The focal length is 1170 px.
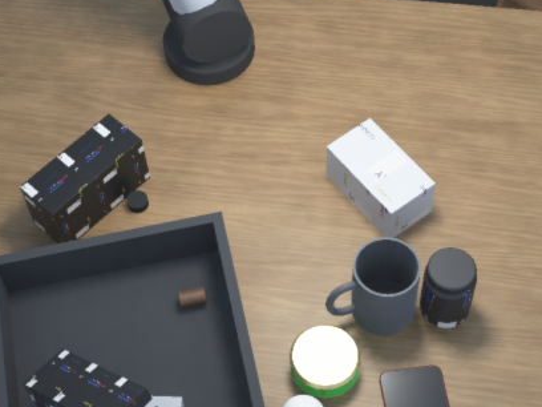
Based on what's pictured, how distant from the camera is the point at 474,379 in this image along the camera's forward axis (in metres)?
1.41

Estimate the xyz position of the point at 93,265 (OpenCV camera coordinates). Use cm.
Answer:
(-22.5, 7.8, 147.6)

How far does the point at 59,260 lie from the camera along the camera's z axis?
1.45 m

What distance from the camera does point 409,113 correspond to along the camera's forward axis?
1.62 m

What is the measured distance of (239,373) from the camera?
141.8 centimetres

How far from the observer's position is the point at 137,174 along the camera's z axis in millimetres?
1547

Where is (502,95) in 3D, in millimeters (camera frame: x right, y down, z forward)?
(322, -150, 1629)

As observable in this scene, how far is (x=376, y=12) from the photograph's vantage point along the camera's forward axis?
1.72 metres

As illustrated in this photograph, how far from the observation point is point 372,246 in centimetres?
140.2

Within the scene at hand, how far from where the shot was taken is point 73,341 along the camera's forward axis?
1.45m

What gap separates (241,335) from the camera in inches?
53.74
